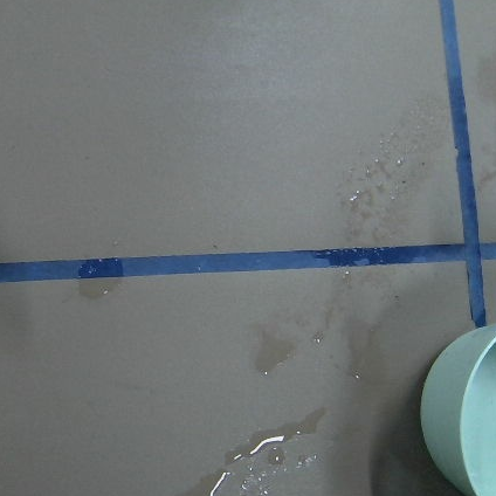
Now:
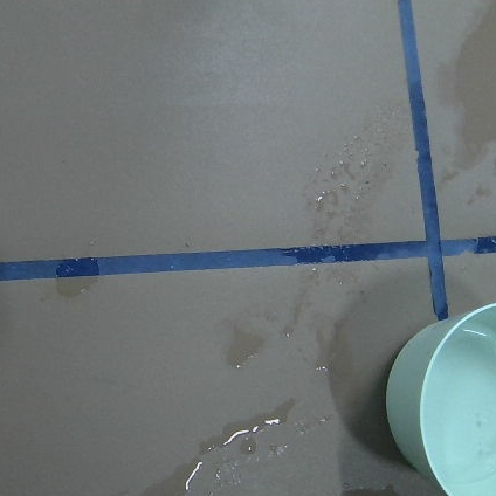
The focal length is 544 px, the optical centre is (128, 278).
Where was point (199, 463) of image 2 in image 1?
[224, 473]
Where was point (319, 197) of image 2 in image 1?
[354, 196]
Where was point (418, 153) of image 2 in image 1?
[457, 152]
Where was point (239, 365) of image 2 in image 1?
[267, 372]
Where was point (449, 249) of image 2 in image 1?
[488, 253]
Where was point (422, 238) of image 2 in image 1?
[461, 240]
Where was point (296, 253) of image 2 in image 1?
[328, 255]
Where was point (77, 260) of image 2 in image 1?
[101, 260]
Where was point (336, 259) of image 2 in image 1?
[370, 262]
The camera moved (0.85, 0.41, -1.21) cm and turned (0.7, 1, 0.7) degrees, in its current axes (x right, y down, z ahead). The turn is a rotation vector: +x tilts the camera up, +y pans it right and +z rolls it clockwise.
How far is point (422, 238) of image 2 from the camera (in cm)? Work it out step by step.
Same point in image 1: (461, 240)
Lens distortion: small
Without the rotation = (461, 240) rotated by (-0.7, -1, -0.7) degrees = (447, 243)
Shift in x = 447 - 422 = 25 px
Pixels from centre = 447 - 128 = 319 px
Depth = (focal length * move right - pixels from centre * move ahead) / shift = (544 * 0.85 - 319 * (-1.21)) / 25 = (462.4 - (-385.99)) / 25 = 848.39 / 25 = 33.9 cm
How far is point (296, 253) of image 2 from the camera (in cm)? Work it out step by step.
Same point in image 1: (328, 255)
Lens distortion: small
Without the rotation = (328, 255) rotated by (-0.7, -1, -0.7) degrees = (317, 259)
Shift in x = 317 - 296 = 21 px
Pixels from centre = 317 - 128 = 189 px
Depth = (focal length * move right - pixels from centre * move ahead) / shift = (544 * 0.85 - 189 * (-1.21)) / 21 = (462.4 - (-228.69)) / 21 = 691.09 / 21 = 32.9 cm
